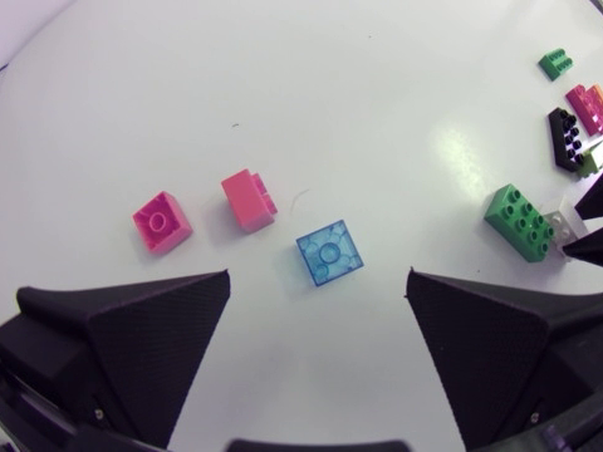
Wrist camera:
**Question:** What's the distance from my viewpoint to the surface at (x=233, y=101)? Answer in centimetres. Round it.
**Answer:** 21 cm.

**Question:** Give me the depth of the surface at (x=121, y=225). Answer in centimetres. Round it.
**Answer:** 20 cm.

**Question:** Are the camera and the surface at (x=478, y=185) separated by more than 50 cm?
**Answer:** No.

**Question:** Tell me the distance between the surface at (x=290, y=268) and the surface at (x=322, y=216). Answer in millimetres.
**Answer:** 41 mm.

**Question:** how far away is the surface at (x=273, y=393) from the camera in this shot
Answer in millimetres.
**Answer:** 177 mm.

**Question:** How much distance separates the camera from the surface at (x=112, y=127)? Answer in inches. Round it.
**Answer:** 9 in.

